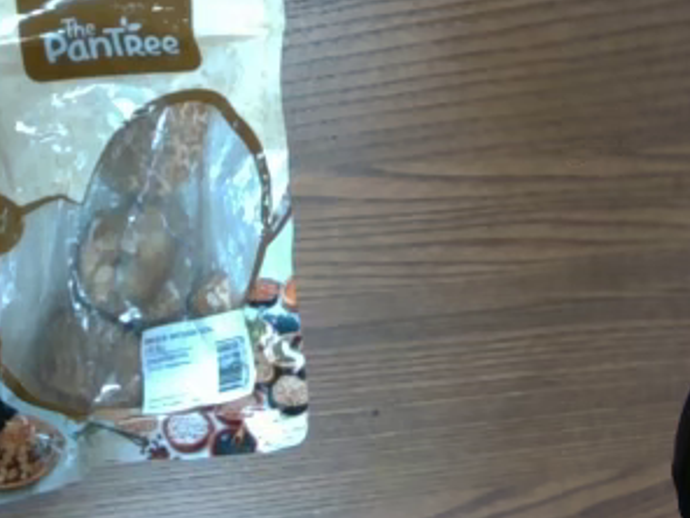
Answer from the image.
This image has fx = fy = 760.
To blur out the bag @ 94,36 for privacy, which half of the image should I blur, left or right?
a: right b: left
b
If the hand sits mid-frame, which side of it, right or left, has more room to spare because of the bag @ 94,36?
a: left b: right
b
